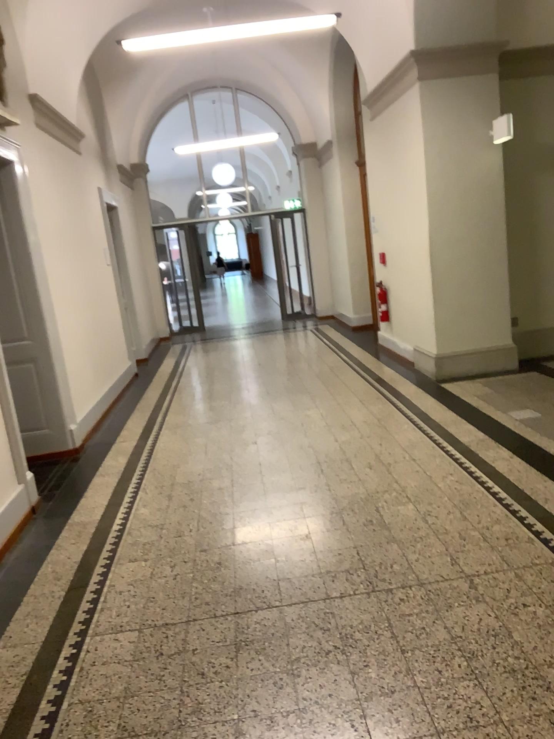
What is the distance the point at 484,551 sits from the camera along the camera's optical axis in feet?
9.24

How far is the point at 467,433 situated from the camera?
439 centimetres

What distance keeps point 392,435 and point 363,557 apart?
1.72 meters

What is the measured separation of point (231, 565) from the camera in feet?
9.76

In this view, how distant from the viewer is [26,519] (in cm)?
376

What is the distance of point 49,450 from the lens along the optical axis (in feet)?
15.8

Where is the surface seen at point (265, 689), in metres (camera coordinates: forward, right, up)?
(2.13, -0.04, -1.11)

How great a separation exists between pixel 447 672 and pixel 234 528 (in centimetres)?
152

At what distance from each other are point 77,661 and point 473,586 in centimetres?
161

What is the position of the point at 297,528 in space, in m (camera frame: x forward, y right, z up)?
(3.28, 0.10, -0.86)

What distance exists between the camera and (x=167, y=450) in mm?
4824

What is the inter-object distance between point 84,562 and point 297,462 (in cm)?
160

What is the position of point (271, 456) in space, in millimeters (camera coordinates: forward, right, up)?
(4414, -49, -634)

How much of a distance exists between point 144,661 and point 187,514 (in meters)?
1.29

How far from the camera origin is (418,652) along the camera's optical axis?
7.26 feet

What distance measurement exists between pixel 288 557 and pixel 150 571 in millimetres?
680

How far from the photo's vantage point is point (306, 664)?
223 cm

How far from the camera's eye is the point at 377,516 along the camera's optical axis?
10.8 ft
